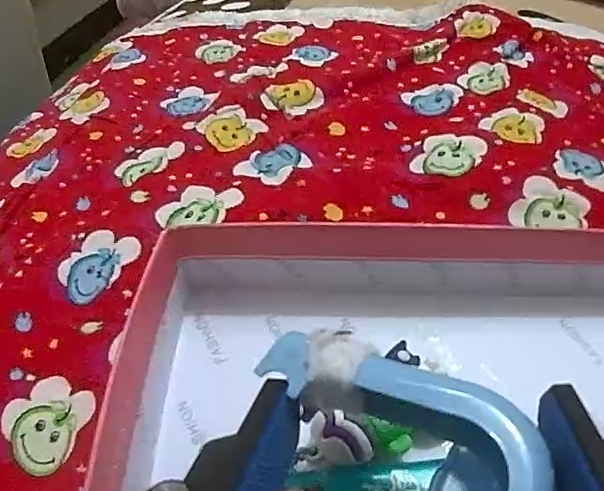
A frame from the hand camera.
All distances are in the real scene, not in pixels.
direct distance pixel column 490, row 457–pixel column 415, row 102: 0.239 m
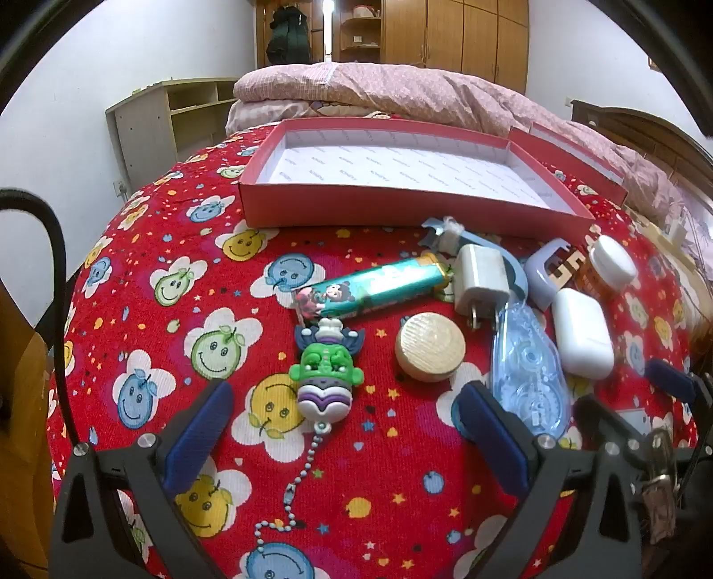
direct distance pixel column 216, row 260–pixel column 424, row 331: 0.126 m
